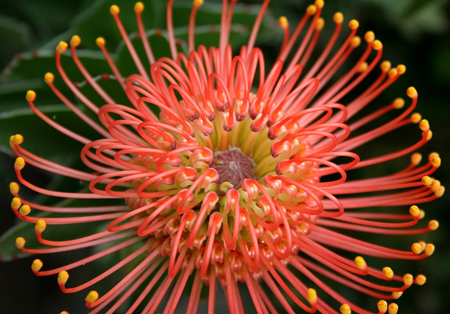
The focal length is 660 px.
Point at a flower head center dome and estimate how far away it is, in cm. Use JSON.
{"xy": [233, 167], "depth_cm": 16.5}
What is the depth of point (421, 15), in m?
0.202
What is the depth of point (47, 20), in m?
0.201
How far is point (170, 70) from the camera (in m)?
0.158
